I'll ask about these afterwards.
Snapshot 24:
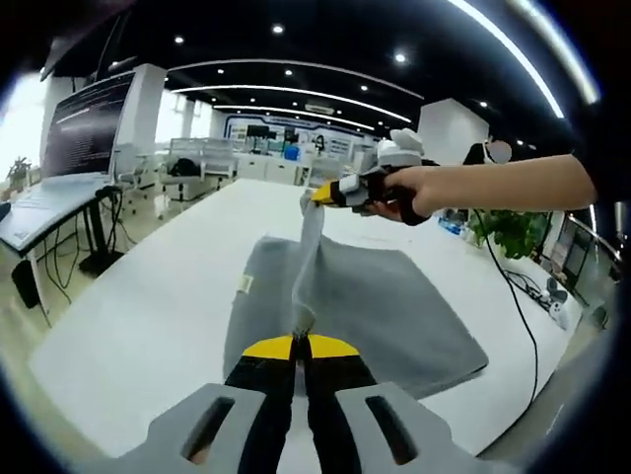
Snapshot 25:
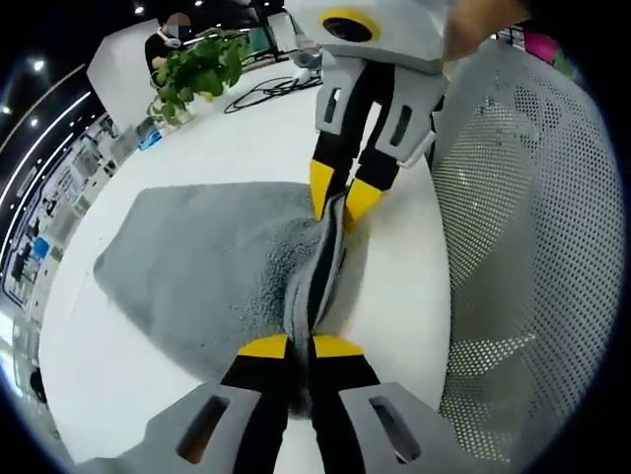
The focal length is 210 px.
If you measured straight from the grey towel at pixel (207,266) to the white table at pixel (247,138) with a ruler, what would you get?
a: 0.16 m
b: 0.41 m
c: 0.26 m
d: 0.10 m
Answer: c
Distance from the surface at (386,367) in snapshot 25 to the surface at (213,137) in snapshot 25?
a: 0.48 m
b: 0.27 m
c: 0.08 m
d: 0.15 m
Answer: a
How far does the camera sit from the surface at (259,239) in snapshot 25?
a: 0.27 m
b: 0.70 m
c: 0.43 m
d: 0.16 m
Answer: d
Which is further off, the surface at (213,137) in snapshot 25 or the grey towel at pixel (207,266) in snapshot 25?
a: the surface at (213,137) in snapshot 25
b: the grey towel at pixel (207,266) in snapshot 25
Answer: a
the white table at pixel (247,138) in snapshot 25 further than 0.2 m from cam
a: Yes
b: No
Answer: a
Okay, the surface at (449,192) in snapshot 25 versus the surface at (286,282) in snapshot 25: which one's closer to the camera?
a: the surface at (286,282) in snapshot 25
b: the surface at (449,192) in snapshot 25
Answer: a
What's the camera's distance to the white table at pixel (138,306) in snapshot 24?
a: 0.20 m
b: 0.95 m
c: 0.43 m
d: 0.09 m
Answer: a
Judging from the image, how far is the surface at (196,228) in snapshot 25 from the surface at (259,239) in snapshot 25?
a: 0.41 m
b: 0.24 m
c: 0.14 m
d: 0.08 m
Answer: d
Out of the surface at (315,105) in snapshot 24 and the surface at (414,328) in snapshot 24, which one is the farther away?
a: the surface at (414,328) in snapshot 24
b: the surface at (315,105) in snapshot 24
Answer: b
